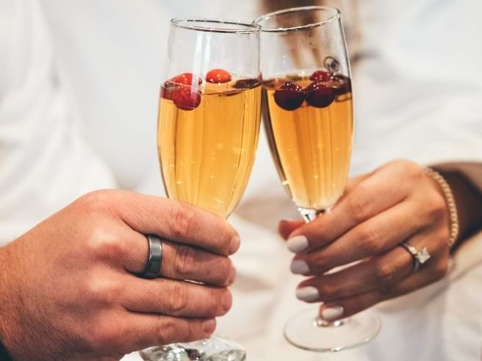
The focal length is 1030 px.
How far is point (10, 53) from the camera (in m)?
0.680
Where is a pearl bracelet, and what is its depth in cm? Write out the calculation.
Location: (449, 204)
Edge pixels: (432, 169), (455, 242)
Span in the image = √((455 − 432)² + (242 − 169)²) = 77 px
Physical span ≈ 4.8 cm
Depth = focal length × physical span / span in the image = 1030 × 4.8 / 77 = 64.2 cm
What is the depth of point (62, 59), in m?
0.737
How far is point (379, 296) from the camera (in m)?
0.624
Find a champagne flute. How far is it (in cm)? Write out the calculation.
Location: (310, 139)
Edge pixels: (298, 9), (331, 350)
Span in the image = √((331 − 298)² + (350 − 9)²) = 343 px
Physical span ≈ 18.6 cm
Depth = focal length × physical span / span in the image = 1030 × 18.6 / 343 = 55.9 cm
